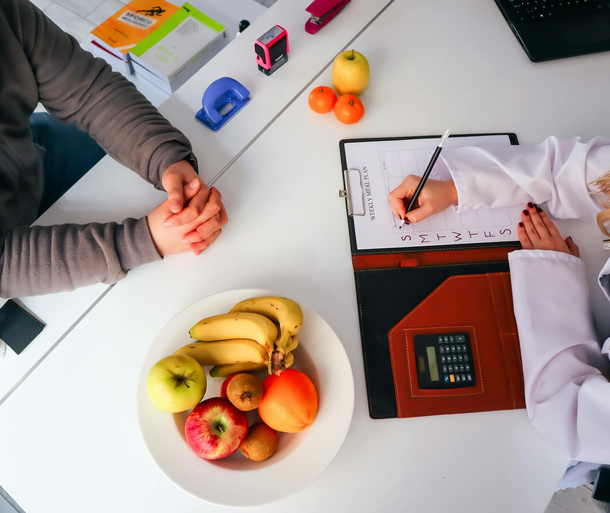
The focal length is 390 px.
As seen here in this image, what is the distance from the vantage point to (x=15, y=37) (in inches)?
26.2

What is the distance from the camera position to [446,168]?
31.7 inches

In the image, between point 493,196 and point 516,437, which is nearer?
point 516,437

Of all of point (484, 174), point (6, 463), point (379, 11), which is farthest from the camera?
point (379, 11)

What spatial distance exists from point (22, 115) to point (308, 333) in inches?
27.5

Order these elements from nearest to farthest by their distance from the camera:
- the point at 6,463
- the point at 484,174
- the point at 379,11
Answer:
the point at 6,463
the point at 484,174
the point at 379,11

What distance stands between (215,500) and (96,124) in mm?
707

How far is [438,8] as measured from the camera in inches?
39.2

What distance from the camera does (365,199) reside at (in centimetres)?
76

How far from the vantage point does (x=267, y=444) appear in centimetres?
53

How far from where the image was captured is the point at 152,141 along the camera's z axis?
724 millimetres

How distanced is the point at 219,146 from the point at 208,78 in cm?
19

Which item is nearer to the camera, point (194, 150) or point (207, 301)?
point (207, 301)

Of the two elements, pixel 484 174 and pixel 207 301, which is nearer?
pixel 207 301

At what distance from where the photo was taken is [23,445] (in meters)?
0.58

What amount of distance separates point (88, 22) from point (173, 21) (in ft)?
2.17

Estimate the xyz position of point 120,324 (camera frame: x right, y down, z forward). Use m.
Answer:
(-0.31, 0.11, 0.65)

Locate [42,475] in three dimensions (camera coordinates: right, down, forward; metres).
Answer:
(-0.38, 0.32, 0.56)

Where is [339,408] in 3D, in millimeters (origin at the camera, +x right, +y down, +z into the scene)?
(48, 215, 545)

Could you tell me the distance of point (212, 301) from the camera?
61cm

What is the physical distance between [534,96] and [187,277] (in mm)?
871

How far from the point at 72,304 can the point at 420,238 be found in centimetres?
63

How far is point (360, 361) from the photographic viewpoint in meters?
0.64
